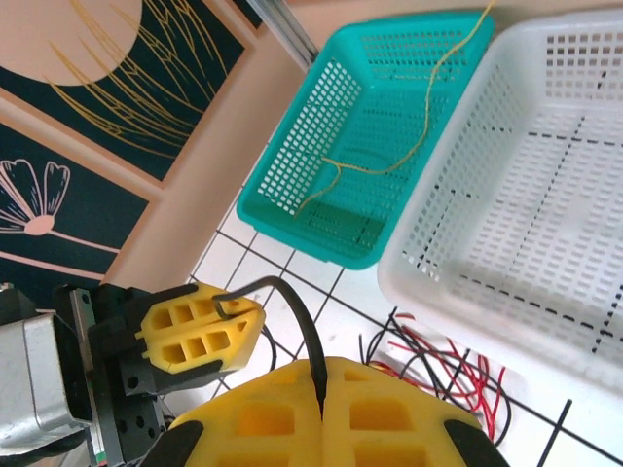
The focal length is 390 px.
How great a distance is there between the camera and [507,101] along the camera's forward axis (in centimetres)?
45.8

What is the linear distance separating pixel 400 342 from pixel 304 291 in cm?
17.0

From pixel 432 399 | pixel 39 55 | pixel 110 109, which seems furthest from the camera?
pixel 110 109

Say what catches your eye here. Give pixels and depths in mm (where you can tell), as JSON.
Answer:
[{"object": "black cable", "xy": [297, 311]}, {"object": "white basket", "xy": [545, 195], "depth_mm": 438}, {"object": "yellow cable", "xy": [426, 123]}]

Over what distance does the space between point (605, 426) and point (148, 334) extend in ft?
1.285

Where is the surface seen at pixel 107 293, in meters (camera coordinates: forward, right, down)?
(0.231, -0.123, 0.034)

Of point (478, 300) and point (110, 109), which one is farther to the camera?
point (110, 109)

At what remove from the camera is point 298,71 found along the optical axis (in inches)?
33.42

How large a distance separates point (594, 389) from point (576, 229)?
196 mm

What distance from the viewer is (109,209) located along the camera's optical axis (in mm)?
673

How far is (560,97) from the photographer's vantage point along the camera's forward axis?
0.462 meters

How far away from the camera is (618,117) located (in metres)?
0.426

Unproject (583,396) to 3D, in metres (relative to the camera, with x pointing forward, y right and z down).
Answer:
(0.275, 0.197, 0.115)

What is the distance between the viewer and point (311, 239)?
18.89 inches

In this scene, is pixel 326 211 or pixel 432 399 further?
pixel 326 211

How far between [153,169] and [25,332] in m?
0.614

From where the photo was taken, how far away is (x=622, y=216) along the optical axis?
1.273 feet

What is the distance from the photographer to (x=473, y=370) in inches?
16.26
